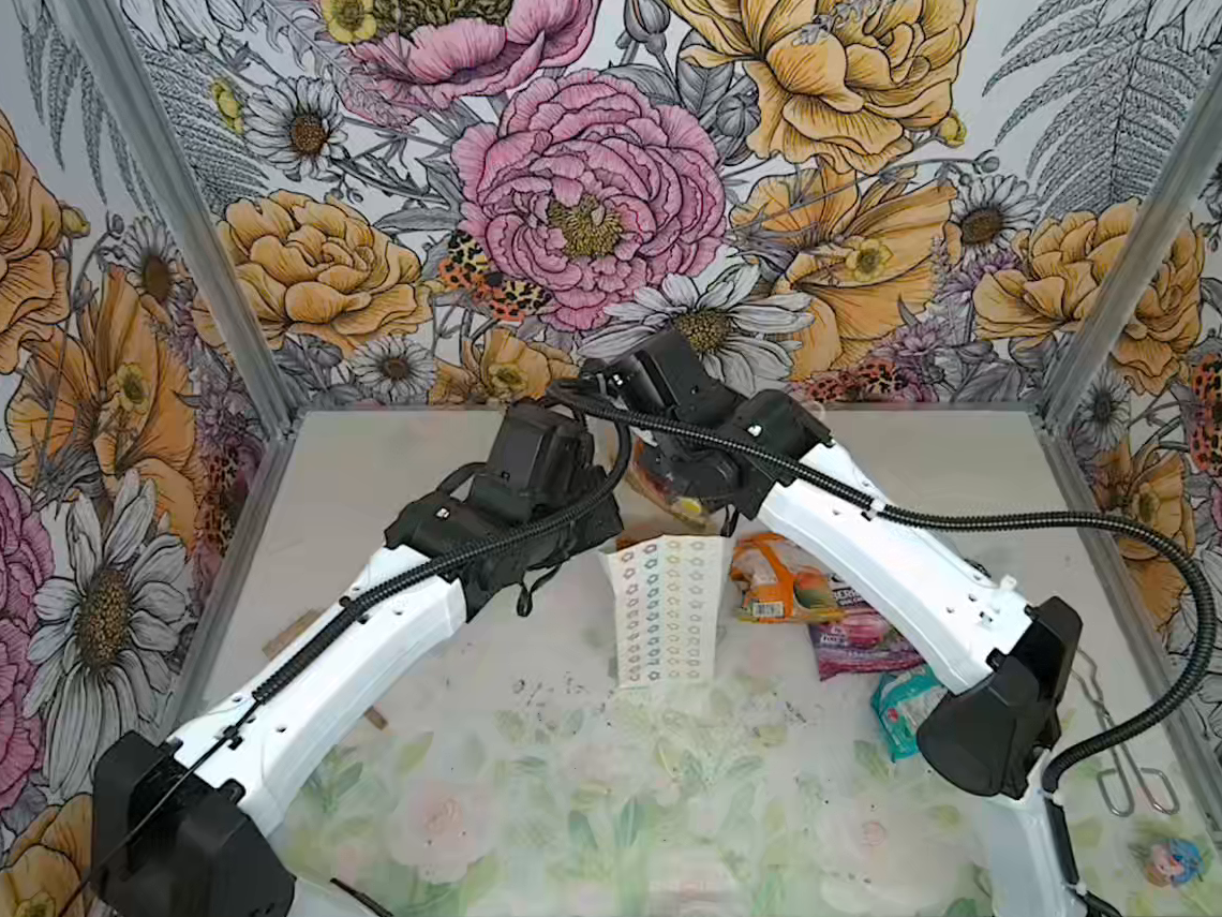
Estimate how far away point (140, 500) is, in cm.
92.9
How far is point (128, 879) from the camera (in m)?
0.436
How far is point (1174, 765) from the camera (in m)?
0.901
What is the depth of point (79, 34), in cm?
82.3
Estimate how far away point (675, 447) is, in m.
0.625
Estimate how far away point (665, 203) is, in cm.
101.7
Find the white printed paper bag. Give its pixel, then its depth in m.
(666, 589), 0.814 m
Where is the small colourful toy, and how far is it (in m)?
(1175, 863), 0.774 m
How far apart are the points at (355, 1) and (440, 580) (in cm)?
67.1
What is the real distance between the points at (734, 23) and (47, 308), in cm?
74.7
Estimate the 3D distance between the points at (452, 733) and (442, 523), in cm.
44.4
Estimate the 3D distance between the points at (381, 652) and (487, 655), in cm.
49.6
